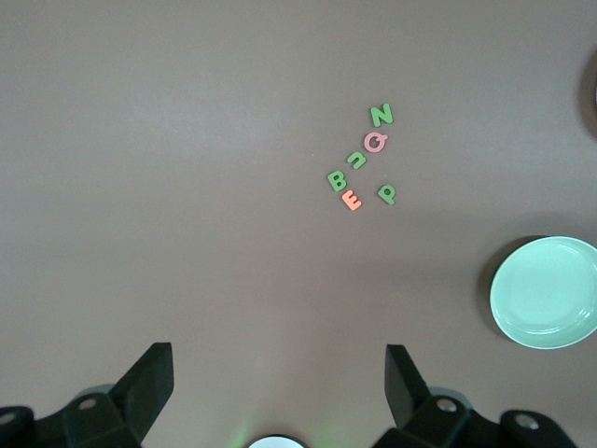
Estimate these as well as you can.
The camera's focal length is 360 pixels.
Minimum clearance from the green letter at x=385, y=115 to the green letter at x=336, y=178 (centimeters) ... 9.2
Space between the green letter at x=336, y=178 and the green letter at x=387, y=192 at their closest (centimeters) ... 5.5
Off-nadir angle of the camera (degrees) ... 11
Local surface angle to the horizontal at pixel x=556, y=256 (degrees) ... 3
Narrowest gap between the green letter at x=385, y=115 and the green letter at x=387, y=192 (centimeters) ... 9.5
